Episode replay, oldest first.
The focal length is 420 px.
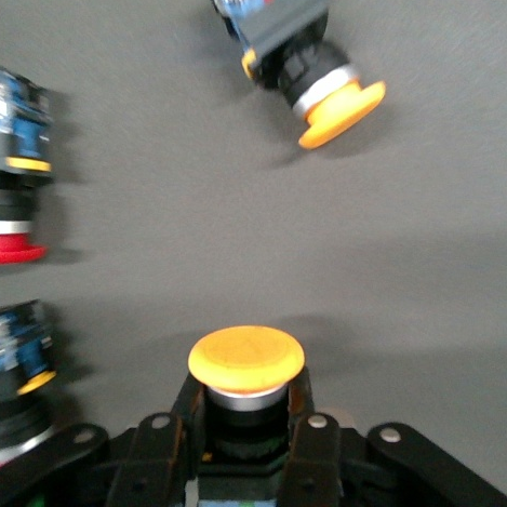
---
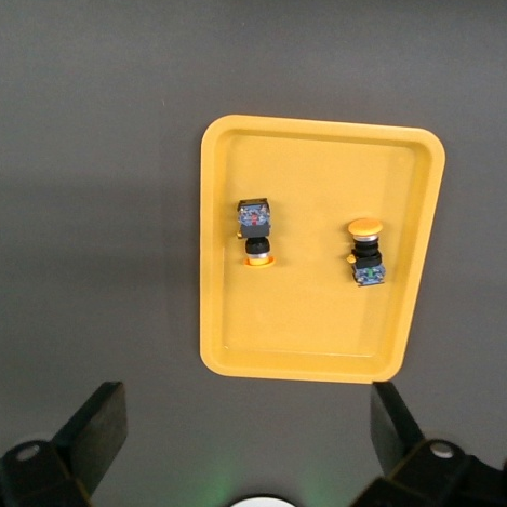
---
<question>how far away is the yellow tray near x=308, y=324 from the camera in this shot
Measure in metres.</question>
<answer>0.560</answer>
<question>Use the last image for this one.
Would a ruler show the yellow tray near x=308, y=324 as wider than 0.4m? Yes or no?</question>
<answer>no</answer>
